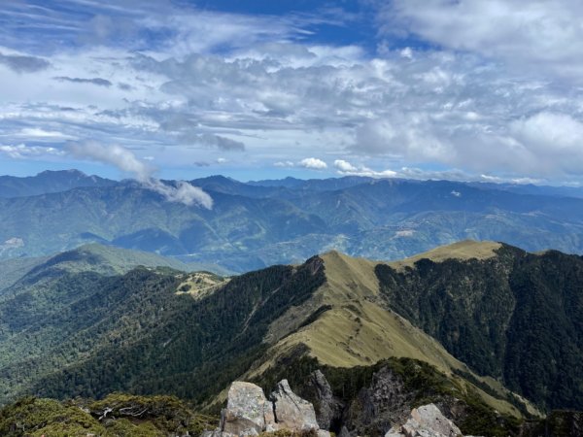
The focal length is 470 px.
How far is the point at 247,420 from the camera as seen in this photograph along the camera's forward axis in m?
67.8

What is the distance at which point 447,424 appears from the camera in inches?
3078

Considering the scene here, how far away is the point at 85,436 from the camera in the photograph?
7769 centimetres

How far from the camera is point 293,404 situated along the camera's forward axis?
78.7 metres

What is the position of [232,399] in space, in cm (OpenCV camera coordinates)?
(-859, 2648, 6919)

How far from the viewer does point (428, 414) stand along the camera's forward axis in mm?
78188

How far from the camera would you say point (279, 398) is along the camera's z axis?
79.9 m

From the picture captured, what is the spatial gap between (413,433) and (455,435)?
732 inches

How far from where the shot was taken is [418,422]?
70.2m

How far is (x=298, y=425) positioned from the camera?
72.5m

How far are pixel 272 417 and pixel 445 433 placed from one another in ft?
92.9

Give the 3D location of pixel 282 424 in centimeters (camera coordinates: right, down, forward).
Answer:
(-140, 3127, 7169)

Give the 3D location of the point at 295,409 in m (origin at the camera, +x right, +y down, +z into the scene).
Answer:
(0.72, 31.36, 77.75)

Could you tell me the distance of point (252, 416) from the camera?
68.8 metres

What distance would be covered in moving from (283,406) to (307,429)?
16569 millimetres
